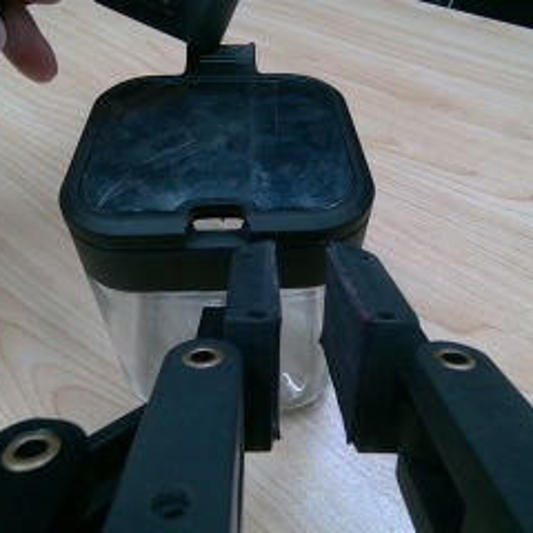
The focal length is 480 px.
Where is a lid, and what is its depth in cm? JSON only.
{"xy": [218, 165], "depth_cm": 11.5}
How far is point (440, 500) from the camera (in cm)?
6.5
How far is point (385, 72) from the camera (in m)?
0.351
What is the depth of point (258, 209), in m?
0.094
